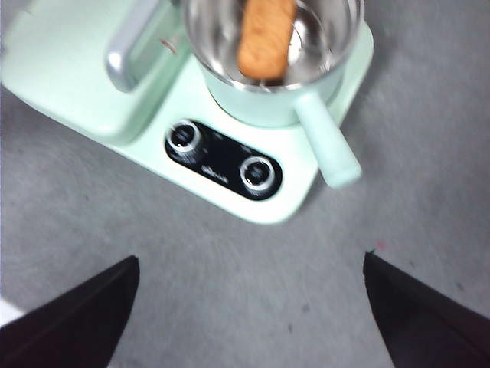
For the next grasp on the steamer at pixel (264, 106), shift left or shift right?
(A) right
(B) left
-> (A) right
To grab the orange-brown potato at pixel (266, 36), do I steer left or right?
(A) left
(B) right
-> (B) right
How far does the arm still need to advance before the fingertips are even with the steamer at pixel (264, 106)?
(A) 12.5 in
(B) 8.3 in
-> (B) 8.3 in
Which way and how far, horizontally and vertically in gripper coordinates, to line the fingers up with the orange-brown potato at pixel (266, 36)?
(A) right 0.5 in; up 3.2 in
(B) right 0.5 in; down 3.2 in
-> (A) right 0.5 in; up 3.2 in
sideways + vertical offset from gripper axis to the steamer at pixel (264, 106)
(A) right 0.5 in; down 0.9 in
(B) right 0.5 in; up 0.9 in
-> (B) right 0.5 in; up 0.9 in
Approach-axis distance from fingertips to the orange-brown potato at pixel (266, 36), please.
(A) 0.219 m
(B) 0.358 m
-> (A) 0.219 m
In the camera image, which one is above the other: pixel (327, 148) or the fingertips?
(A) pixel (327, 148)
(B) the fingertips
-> (A) pixel (327, 148)
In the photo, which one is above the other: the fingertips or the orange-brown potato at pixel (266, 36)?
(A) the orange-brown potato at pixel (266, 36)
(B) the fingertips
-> (A) the orange-brown potato at pixel (266, 36)
